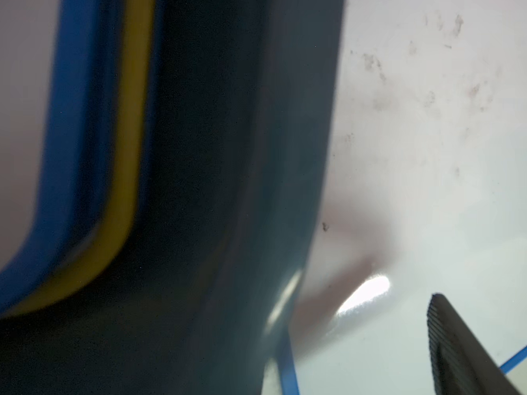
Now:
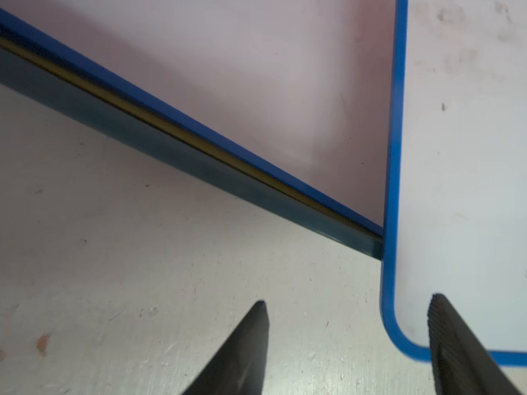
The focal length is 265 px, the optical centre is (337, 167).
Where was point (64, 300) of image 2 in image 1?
out of view
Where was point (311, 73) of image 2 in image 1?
out of view
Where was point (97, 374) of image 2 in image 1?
out of view
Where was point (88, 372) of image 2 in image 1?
out of view
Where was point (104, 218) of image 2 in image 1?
out of view
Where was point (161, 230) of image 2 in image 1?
out of view
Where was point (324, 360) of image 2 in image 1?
out of view
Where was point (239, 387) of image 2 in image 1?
on the gripper
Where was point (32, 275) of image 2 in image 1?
out of view
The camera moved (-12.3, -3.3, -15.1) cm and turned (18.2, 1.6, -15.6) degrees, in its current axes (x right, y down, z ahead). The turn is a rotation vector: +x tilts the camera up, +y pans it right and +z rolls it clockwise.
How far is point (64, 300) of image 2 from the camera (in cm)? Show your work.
In image 1: out of view, so can't triangulate
Depth by eye ~ 12.0 cm
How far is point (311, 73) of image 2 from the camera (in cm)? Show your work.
In image 1: out of view, so can't triangulate
Depth by eye ~ 19.6 cm
